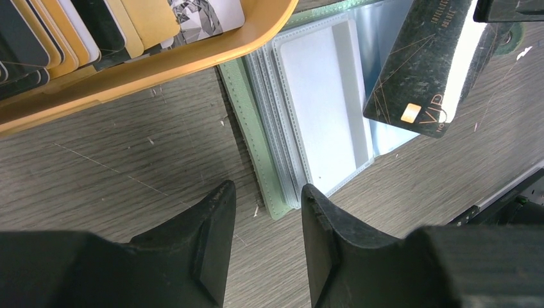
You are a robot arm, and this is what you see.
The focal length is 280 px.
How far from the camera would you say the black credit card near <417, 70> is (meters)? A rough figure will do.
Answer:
0.15 m
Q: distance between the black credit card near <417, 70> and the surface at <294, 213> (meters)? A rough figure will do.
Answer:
0.11 m
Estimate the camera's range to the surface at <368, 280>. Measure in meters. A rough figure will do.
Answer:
0.05 m
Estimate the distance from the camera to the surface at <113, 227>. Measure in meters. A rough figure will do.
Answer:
0.13 m
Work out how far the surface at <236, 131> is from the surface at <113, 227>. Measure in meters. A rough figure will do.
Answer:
0.07 m
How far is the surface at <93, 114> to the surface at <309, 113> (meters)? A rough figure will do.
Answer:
0.10 m
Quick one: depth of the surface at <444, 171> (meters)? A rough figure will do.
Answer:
0.26 m
